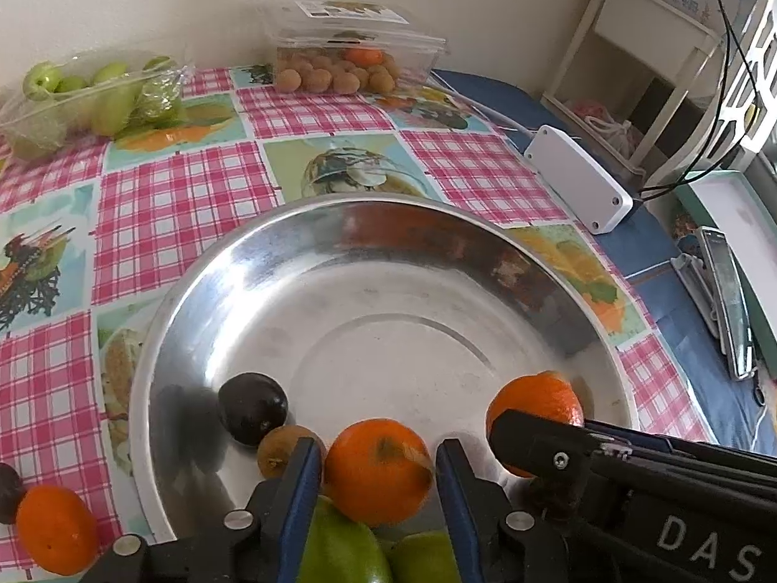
> In a horizontally flipped copy of this image, which side of the orange at (376,469) would the tangerine at (546,393) be on, right or left?
A. left B. right
A. left
> Suppose the image is cut in two down the middle and only the right piece is saved. Is the tangerine at (546,393) in the saved piece?
A. yes B. no
A. yes
